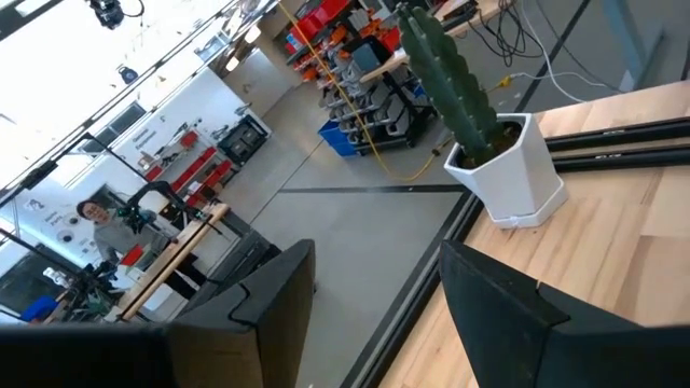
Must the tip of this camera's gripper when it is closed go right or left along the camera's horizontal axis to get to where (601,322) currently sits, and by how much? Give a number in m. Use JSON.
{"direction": "right", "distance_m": 0.033}

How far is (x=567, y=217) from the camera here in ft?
1.681

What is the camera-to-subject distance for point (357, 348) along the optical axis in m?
1.910

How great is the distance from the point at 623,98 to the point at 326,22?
2.523 metres

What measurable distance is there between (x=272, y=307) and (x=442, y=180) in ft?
8.308

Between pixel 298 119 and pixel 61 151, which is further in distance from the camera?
pixel 298 119

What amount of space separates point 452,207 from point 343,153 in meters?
2.271

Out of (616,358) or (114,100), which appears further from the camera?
(114,100)

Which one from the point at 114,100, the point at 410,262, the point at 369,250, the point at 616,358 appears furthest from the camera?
the point at 114,100

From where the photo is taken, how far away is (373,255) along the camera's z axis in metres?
2.432

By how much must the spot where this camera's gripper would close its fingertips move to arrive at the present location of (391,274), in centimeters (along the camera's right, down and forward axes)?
(26.2, 45.8, 205.1)

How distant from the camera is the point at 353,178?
3609 mm

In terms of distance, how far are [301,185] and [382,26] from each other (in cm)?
229.3

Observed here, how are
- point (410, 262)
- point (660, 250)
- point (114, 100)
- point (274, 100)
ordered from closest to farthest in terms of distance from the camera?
1. point (660, 250)
2. point (410, 262)
3. point (114, 100)
4. point (274, 100)

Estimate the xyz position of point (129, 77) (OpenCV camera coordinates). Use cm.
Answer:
(-283.5, -156.3, 449.4)

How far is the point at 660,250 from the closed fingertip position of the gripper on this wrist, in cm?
45.3

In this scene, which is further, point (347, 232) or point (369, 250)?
point (347, 232)

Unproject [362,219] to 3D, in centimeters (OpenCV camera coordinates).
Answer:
(12.3, 18.3, 289.6)

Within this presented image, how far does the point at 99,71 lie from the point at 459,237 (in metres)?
4.977

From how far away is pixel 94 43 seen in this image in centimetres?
401.9

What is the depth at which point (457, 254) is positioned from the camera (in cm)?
9.2

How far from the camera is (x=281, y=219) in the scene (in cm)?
416.8

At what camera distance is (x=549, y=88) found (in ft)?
7.711

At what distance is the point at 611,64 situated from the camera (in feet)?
6.844

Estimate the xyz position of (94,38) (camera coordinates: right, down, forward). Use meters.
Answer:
(-2.945, -1.846, 4.006)

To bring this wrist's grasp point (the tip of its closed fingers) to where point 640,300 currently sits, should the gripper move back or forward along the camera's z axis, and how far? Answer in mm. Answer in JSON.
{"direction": "forward", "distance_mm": 266}

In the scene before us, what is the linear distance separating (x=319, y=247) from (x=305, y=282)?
9.790ft
